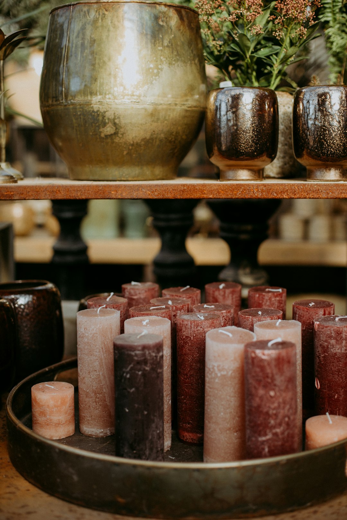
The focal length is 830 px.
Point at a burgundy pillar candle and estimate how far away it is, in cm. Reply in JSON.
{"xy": [192, 372], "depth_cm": 121.3}
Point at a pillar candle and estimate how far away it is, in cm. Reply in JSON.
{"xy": [166, 335], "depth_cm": 119.8}
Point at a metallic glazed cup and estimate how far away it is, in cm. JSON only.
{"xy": [242, 130], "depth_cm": 123.0}
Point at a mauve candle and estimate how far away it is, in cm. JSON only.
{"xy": [225, 395], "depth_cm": 112.2}
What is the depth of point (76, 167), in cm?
132.3
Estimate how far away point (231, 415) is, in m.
1.127
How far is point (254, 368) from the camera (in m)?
1.059
